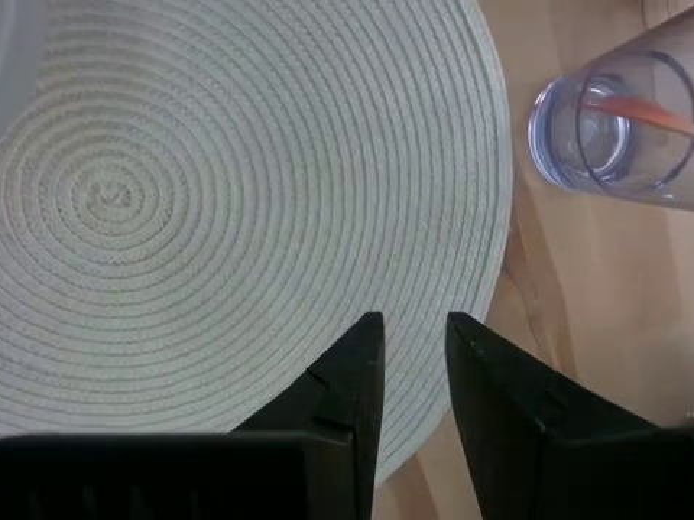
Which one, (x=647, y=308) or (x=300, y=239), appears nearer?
(x=300, y=239)

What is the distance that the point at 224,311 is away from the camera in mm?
219

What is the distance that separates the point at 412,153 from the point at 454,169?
2.2cm

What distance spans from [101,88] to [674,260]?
30.2 centimetres

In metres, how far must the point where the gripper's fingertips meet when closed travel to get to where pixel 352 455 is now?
0.06

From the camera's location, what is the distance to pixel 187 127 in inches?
8.12

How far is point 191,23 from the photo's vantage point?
0.20 meters

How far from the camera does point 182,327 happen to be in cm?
21.7

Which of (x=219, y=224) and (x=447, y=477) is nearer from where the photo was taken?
(x=219, y=224)

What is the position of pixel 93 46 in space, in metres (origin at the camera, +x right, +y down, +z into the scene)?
(-0.102, -0.086, 0.197)

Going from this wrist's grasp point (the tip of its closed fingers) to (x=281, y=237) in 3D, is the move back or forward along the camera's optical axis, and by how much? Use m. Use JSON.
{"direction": "forward", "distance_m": 0.111}

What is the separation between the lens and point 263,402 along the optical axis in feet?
0.75

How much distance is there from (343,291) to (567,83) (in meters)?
0.15

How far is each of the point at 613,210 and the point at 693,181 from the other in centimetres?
11.1

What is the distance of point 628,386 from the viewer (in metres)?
0.26

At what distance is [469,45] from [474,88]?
0.79 inches

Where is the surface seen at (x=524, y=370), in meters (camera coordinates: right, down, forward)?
(0.029, 0.018, 0.075)

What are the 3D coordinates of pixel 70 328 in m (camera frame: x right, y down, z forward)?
(-0.118, 0.029, 0.210)

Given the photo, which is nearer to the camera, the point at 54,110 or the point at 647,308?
the point at 54,110

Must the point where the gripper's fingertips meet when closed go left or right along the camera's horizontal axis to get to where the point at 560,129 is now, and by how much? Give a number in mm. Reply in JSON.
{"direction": "right", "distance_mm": 76}

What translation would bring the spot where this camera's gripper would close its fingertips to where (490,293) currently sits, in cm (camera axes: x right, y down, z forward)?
(5.6, -0.1, 13.2)

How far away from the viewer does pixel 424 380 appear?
24.0 centimetres

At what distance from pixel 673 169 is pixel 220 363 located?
0.20m

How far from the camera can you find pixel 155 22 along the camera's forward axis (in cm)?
19.9

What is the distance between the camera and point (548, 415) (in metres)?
0.06
